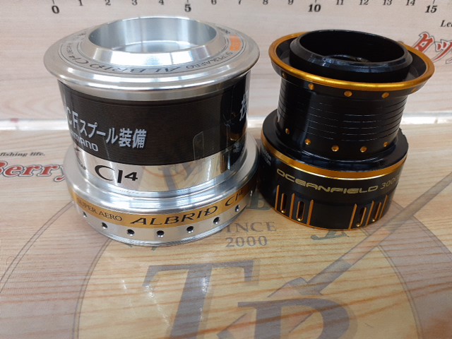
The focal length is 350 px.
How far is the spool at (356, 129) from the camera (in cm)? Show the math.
Endpoints: (347, 30), (347, 229)
Actual span ~ 6.9 cm
Span in pixels = 229 - 30 = 199 px
Distance from the camera = focal length * actual span / span in pixels = 350 * 6.9 / 199 = 12.1 cm
